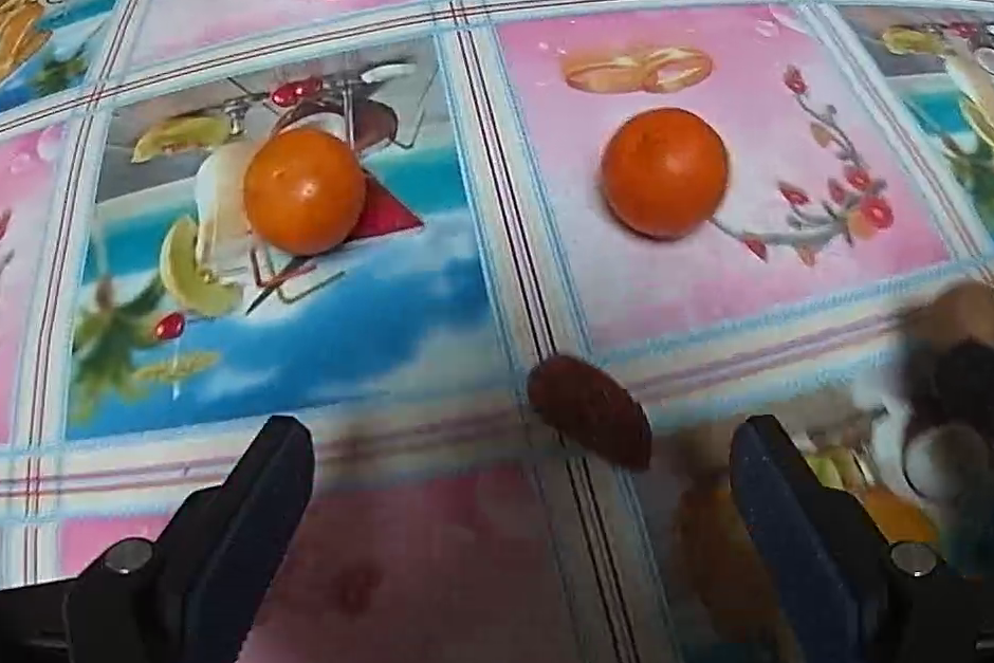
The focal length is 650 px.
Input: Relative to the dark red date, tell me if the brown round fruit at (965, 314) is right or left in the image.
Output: right
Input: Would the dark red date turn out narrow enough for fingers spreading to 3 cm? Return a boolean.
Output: True
